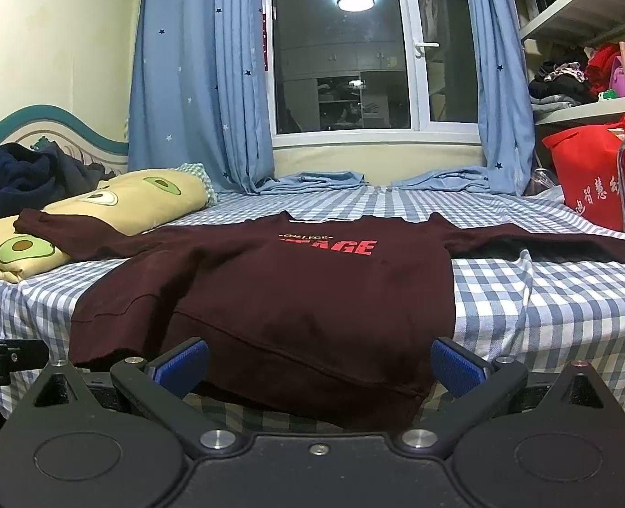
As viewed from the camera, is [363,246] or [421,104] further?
[421,104]

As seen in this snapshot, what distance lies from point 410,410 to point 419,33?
6.452ft

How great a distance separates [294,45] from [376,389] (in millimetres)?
2021

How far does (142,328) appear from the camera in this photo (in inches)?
12.87

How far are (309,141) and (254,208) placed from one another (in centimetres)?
77.4

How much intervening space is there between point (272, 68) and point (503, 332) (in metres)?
1.95

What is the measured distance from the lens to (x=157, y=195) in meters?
1.02

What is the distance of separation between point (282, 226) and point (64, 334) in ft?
1.76

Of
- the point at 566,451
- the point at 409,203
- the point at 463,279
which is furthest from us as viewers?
the point at 409,203

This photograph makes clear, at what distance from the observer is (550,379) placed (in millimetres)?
74

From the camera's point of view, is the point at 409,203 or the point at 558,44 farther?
the point at 558,44

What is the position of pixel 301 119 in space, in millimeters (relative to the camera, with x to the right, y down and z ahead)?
(-69, -777, 1886)

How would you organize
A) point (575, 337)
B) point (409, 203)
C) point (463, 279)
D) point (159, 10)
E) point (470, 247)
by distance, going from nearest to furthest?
1. point (575, 337)
2. point (463, 279)
3. point (470, 247)
4. point (409, 203)
5. point (159, 10)

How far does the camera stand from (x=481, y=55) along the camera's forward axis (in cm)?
133.2

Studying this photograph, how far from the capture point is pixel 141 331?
0.33 meters

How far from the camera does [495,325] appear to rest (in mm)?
317

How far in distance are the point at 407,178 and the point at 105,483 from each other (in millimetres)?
1851

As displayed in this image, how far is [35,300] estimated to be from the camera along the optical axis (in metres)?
0.43

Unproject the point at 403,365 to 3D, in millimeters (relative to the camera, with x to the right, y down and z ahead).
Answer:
(90, 111, 321)

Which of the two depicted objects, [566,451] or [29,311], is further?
[29,311]

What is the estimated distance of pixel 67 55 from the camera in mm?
1271

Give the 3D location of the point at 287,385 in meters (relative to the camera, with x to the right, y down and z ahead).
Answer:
(-0.027, 0.138, 0.343)

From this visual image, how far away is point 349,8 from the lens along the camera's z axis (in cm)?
166.8
